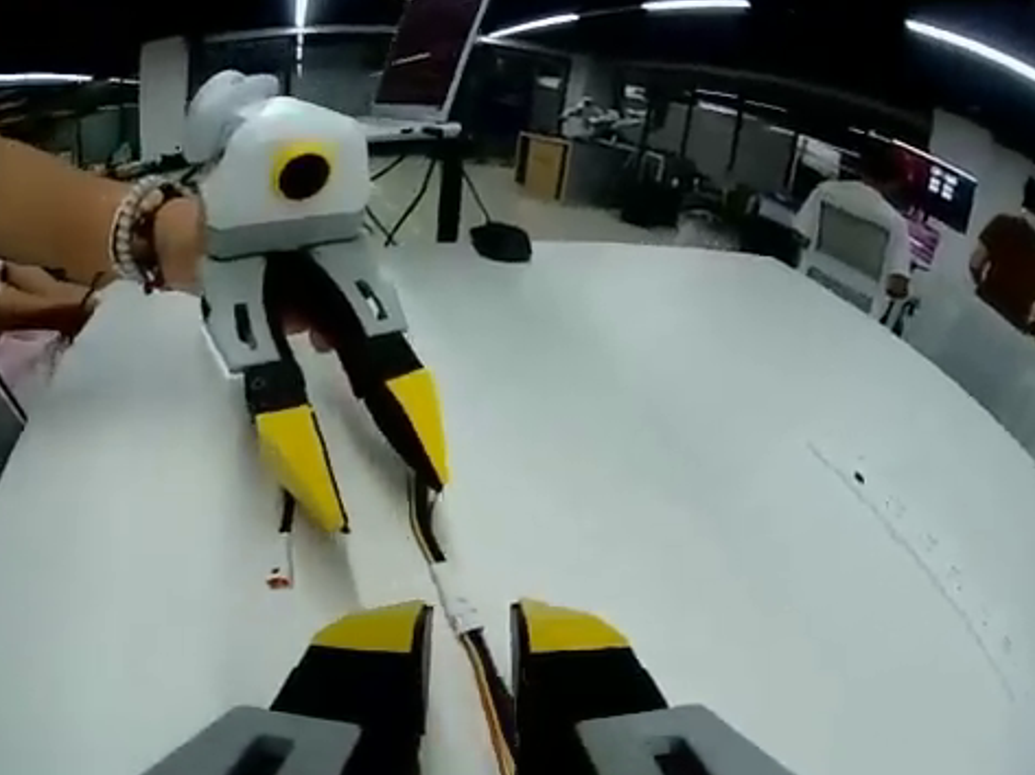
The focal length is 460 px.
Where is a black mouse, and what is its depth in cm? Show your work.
Location: (499, 241)
Opposite edges: (473, 241), (530, 241)
Apparent span = 530 - 473 = 57 px
Real span ≈ 7.0 cm
Depth = focal length × real span / apparent span = 460 × 7.0 / 57 = 56.5 cm
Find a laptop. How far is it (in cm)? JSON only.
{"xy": [436, 33], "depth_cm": 47.4}
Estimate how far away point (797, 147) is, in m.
3.212
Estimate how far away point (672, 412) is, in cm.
30.4
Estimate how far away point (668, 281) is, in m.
0.546
